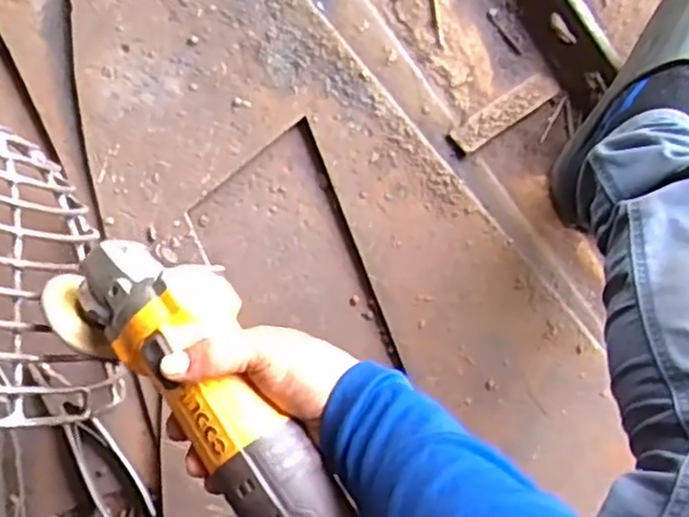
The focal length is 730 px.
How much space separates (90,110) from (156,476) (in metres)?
0.315

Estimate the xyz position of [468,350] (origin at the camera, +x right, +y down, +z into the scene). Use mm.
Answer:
(108, 80, 637)

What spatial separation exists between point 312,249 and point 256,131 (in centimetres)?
11.3

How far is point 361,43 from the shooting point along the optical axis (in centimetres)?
66.1

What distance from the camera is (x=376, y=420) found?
40.3cm

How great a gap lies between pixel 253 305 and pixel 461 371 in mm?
189

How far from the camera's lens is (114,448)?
2.028 feet

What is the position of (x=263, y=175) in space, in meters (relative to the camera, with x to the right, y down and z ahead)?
(-0.070, -0.073, 0.639)

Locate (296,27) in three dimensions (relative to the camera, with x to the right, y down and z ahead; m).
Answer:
(-0.041, -0.199, 0.630)

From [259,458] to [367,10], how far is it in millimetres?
427

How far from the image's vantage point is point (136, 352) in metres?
0.436

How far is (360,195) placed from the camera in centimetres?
63.4

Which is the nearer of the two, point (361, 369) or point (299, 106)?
point (361, 369)

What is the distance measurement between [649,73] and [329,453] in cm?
41.2

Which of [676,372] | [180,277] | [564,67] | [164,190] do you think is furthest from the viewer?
[564,67]

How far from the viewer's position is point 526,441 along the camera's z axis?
638mm

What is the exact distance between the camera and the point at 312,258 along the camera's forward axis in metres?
0.642

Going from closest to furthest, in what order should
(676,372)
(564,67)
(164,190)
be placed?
(676,372) < (164,190) < (564,67)

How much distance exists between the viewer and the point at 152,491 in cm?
61.9

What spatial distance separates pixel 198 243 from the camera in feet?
2.069

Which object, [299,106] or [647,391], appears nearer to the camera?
[647,391]

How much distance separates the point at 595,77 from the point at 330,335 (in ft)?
1.154

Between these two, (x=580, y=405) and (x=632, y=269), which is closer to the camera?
(x=632, y=269)
